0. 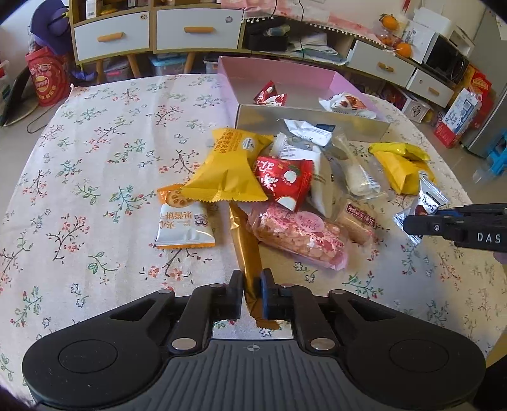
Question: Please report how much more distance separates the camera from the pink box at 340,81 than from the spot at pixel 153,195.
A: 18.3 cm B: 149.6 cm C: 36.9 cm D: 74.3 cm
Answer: A

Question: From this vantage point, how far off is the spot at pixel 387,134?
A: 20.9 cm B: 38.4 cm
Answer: B

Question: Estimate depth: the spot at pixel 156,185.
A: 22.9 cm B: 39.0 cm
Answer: A

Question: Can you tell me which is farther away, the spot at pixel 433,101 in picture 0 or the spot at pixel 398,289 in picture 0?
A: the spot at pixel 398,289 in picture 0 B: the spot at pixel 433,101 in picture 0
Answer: B

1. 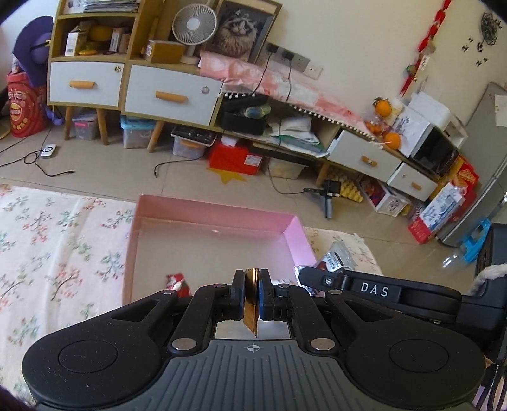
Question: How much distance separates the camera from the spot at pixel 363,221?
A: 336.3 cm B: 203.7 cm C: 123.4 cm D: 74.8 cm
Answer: C

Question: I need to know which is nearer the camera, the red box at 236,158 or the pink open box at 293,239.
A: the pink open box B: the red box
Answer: A

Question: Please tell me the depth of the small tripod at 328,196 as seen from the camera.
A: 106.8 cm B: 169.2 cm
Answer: A

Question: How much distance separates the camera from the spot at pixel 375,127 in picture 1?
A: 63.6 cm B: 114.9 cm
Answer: B

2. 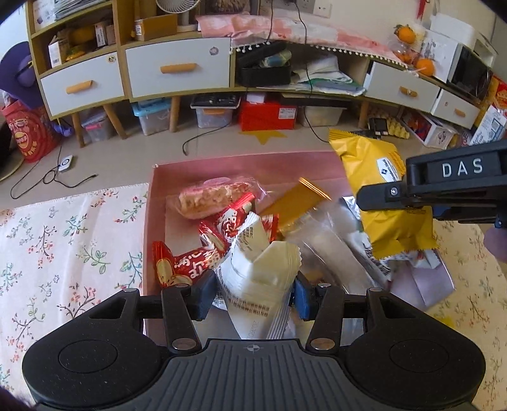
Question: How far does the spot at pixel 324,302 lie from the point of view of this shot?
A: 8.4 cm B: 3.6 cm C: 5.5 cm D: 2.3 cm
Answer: A

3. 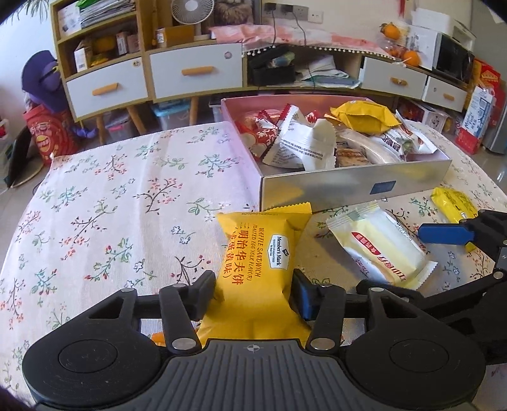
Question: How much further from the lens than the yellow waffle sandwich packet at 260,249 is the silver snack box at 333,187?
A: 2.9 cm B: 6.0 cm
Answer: B

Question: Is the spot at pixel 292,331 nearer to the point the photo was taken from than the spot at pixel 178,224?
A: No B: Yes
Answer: B

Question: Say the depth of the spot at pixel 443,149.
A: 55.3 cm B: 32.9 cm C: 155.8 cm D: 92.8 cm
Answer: B

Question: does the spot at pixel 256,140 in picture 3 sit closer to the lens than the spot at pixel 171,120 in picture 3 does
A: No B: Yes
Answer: B

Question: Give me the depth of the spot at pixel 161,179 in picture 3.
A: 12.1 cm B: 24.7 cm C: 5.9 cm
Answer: B

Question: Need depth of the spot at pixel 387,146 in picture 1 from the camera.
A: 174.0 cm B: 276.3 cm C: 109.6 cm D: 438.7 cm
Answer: C

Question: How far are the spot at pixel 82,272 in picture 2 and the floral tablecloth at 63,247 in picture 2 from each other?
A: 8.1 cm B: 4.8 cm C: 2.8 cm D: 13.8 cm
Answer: B

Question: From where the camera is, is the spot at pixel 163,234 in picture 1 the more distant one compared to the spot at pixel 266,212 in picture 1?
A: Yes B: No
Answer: B

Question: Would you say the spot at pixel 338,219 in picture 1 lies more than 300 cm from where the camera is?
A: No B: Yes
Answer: A

